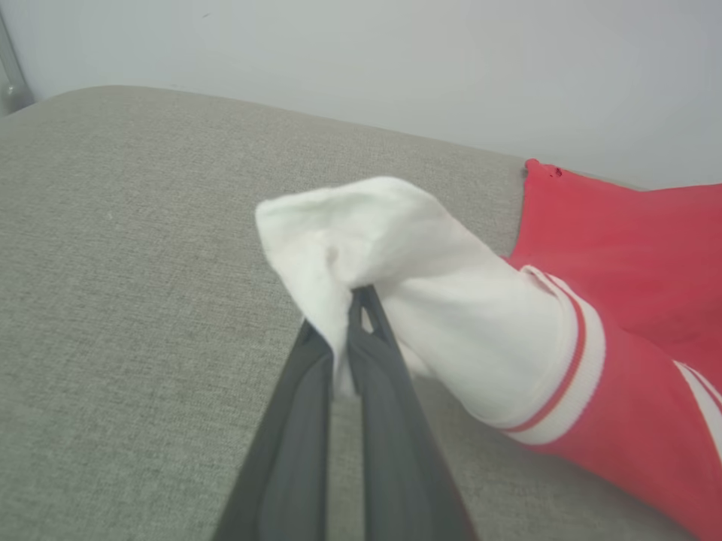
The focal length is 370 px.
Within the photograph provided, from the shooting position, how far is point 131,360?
0.553ft

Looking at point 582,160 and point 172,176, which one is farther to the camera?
point 582,160

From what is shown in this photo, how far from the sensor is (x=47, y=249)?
206 mm

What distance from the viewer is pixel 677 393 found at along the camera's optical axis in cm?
13.7

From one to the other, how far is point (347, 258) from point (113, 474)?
0.13 m

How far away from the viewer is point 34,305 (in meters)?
0.18

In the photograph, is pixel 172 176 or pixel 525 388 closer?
pixel 525 388

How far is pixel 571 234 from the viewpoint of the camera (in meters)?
0.30

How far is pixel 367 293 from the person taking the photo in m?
0.09

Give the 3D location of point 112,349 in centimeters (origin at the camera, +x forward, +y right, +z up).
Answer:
(17.1, -11.5, -3.6)

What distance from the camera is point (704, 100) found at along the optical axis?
20.78 inches

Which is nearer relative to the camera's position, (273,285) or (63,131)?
(273,285)

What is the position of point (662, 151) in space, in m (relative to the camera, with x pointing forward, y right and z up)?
(0.587, 0.496, 0.197)

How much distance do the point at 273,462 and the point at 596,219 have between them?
34.6 centimetres

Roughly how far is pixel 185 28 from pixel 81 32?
0.606ft

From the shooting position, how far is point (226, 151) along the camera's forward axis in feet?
1.02

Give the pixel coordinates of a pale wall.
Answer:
(410,59)

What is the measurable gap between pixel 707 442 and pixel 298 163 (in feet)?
0.99
